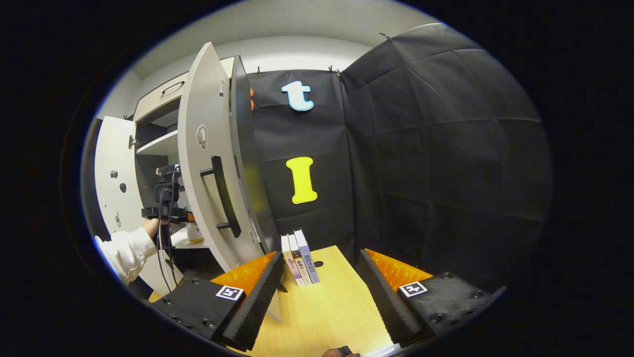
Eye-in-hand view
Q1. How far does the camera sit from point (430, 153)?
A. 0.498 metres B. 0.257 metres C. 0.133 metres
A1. A

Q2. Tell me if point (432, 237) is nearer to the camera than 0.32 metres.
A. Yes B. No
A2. B

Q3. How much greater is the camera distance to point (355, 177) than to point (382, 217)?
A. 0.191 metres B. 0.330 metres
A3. A

